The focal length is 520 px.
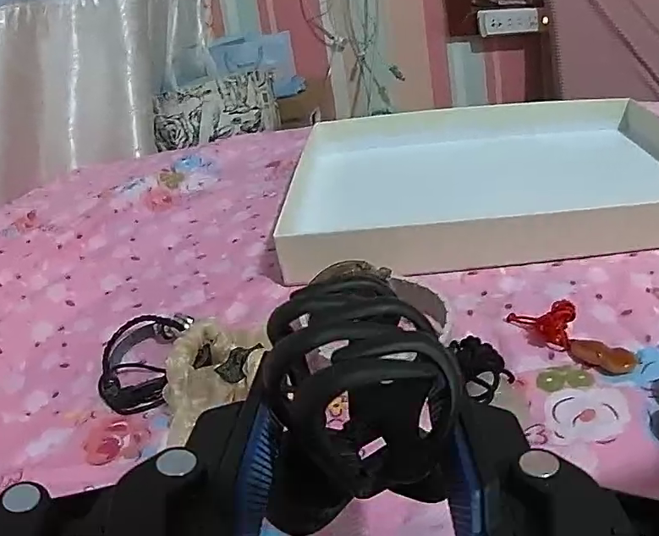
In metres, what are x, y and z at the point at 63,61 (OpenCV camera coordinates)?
(-0.368, -0.276, 0.613)

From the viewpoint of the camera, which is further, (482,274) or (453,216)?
(453,216)

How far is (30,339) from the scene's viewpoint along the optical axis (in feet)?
0.962

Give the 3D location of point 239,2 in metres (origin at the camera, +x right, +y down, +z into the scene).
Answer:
(-0.220, -0.627, 1.122)

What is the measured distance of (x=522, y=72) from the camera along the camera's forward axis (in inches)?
45.09

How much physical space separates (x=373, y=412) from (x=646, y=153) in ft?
1.446

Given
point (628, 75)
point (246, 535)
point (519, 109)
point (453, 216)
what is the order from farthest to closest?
point (628, 75), point (519, 109), point (453, 216), point (246, 535)

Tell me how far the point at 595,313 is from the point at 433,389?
7.54 inches

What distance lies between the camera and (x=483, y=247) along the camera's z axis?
0.950 feet

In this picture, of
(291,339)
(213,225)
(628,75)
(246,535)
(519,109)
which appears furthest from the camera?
(628,75)

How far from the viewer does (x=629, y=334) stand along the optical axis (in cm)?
22.4

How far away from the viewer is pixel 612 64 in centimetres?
98.3

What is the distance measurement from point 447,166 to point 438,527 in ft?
1.107

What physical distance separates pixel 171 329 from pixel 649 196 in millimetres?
344

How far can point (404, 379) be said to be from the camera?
91mm

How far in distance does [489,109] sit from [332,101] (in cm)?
79.8

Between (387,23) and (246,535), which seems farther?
(387,23)

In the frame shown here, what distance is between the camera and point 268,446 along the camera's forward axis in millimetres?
92

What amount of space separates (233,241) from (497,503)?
32.7 centimetres

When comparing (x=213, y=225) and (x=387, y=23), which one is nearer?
(x=213, y=225)

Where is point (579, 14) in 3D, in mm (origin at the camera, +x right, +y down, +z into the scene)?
(543, -549, 957)

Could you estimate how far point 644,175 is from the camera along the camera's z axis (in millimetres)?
371

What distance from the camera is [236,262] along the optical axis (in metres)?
0.349
